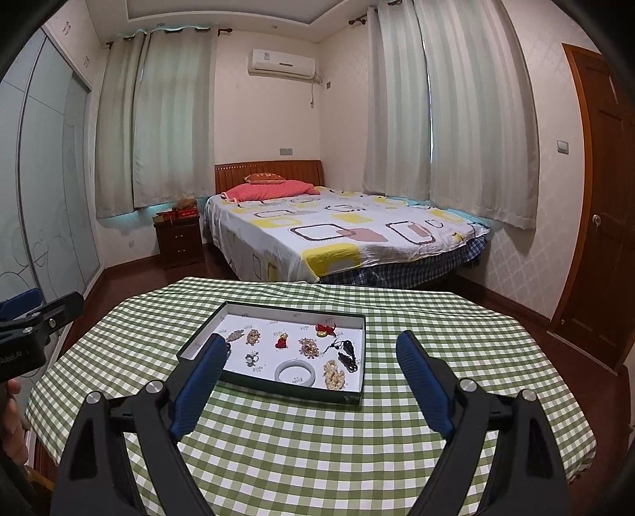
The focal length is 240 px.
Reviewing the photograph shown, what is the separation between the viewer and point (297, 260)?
0.769 metres

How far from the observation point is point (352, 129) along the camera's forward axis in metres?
2.334

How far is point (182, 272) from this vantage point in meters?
2.043

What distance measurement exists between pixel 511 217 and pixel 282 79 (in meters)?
2.850

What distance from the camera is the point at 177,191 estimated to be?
215.2 cm

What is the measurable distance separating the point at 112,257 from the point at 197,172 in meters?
1.335

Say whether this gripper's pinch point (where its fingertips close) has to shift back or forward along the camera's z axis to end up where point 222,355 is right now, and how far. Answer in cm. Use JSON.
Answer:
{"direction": "back", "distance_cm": 2.2}

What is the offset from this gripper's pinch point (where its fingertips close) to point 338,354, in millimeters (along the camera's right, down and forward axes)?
(53, 118, 312)

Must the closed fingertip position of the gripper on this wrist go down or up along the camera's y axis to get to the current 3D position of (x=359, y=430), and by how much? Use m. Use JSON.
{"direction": "down", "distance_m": 0.188}

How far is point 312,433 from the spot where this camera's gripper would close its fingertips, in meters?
0.248

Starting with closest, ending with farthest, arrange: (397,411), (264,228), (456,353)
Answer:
(397,411) → (456,353) → (264,228)

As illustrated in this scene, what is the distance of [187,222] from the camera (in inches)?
81.35

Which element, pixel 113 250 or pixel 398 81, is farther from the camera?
pixel 113 250

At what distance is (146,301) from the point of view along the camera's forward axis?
2.032 ft

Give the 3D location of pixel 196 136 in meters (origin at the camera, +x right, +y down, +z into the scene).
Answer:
(-1.164, -1.396, 2.019)

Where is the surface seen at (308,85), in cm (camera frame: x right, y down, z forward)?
(-0.9, -242.2, 248.4)

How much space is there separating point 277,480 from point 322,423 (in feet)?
0.370

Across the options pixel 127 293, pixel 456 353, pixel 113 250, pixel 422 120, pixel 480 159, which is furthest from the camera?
pixel 113 250

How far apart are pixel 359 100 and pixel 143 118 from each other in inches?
88.89

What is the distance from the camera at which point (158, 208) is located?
7.048 feet

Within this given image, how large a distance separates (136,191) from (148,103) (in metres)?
0.942

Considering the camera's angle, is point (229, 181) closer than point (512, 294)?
No

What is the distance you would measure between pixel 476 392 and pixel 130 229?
284.5 cm

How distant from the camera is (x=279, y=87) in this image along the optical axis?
233.0 cm

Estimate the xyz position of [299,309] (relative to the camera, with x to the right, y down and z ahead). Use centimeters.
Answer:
(-2.2, 8.2, 53.3)

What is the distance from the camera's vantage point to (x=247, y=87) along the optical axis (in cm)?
214.8

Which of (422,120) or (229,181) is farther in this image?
(229,181)
